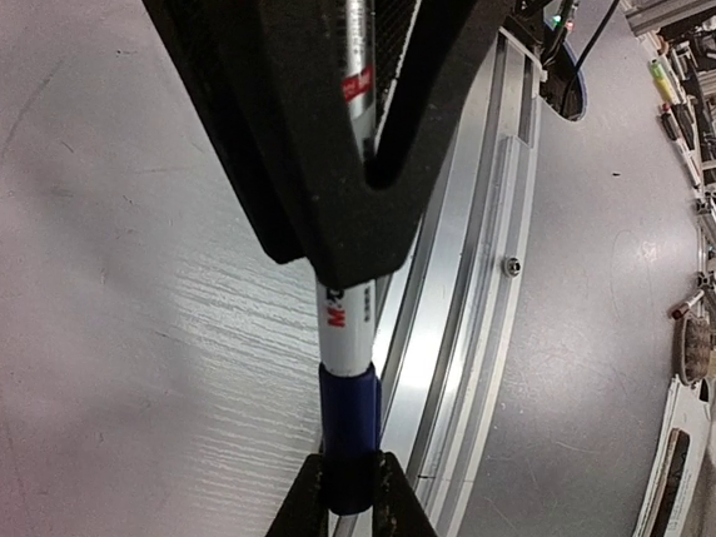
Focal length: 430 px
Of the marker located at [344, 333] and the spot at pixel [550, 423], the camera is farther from the spot at pixel [550, 423].
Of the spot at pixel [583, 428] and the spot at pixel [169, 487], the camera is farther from the spot at pixel [583, 428].
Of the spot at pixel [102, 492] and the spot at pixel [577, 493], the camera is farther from the spot at pixel [577, 493].
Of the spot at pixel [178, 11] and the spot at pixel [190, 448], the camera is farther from the spot at pixel [190, 448].
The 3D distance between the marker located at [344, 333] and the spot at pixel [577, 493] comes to 0.306 metres.
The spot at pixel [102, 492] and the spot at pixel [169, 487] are 0.028 metres apart.
